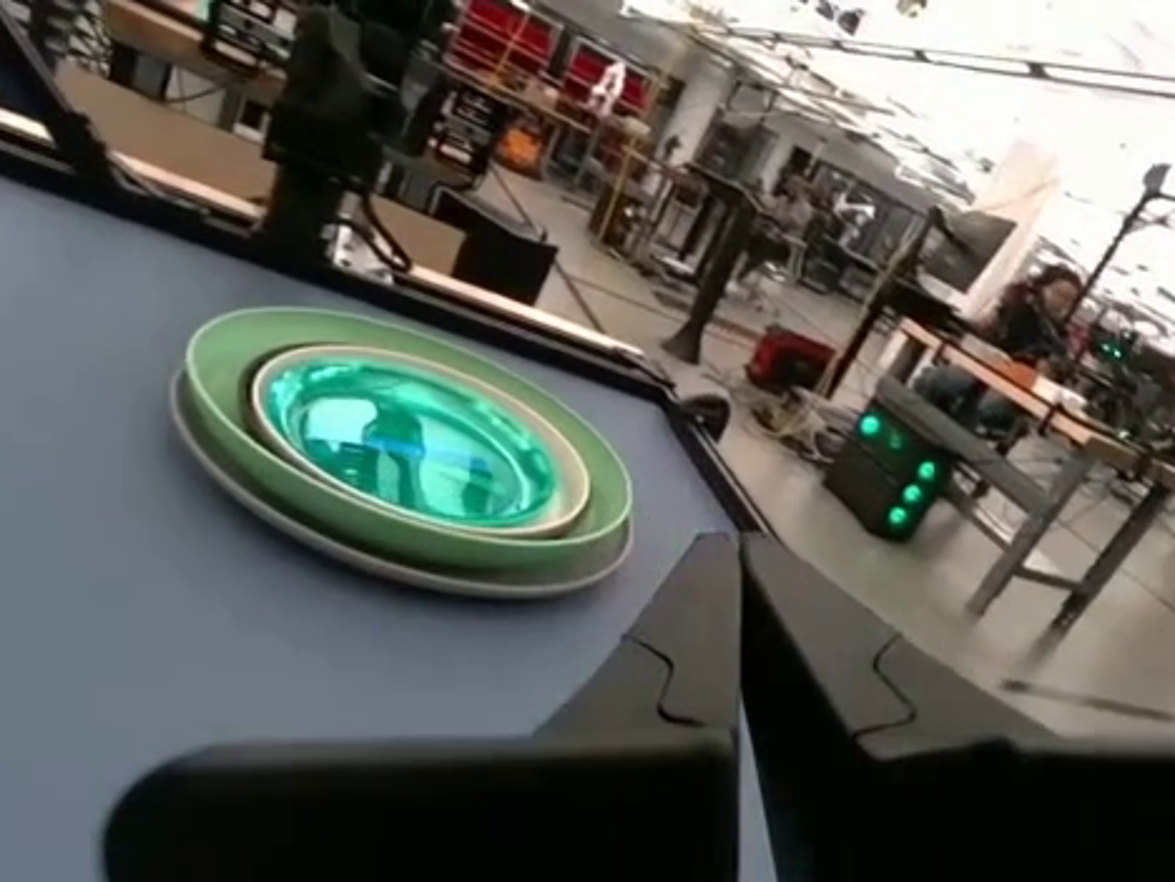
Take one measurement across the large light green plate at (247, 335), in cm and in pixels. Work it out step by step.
True size: about 23.3 cm
Edge pixels: (188, 371), (626, 517)
Size in pixels = sqrt((626 - 188)^2 + (517 - 371)^2) = 462 px
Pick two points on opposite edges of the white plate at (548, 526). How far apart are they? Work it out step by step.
True size: about 18.4 cm
Edge pixels: (252, 387), (588, 491)
Size in pixels = sqrt((588 - 252)^2 + (491 - 387)^2) = 352 px
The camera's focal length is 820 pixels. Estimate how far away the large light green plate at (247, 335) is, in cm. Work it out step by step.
Depth = focal length * true size / size in pixels = 820 * 23.3 / 462 = 41.4 cm
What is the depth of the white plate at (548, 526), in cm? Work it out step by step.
Depth = focal length * true size / size in pixels = 820 * 18.4 / 352 = 42.9 cm
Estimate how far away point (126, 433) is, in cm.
37.7
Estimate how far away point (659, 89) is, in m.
5.30
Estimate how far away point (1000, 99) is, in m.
5.02
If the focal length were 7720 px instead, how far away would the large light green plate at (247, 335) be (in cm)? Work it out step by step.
Depth = focal length * true size / size in pixels = 7720 * 23.3 / 462 = 389.3 cm
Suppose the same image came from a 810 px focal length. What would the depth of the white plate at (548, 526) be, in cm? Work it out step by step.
Depth = focal length * true size / size in pixels = 810 * 18.4 / 352 = 42.3 cm
